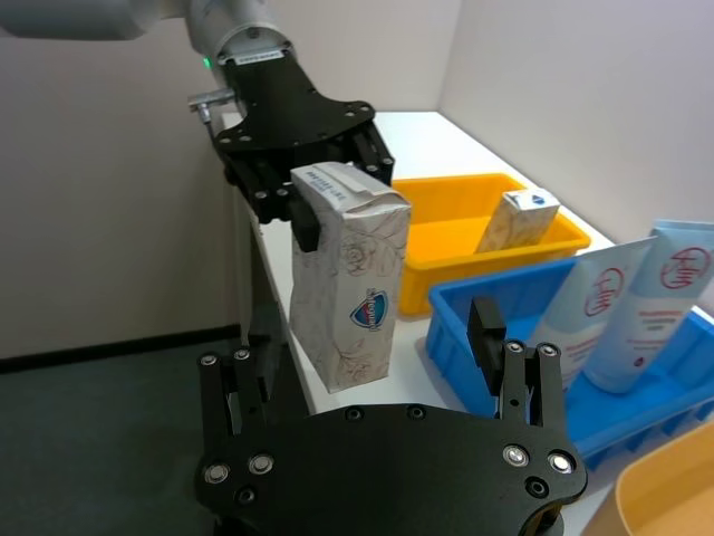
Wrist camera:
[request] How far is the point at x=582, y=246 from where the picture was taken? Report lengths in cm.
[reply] 50.1 centimeters
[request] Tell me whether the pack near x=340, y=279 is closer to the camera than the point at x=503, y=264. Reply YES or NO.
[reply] YES
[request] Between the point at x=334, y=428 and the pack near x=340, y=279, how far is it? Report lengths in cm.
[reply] 9.3 centimeters
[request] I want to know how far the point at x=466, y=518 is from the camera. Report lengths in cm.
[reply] 10.1 centimeters
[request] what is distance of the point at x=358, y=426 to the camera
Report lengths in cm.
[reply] 12.4 centimeters
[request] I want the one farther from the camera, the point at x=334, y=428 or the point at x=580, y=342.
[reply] the point at x=580, y=342
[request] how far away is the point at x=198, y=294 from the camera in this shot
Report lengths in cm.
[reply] 117.5 centimeters
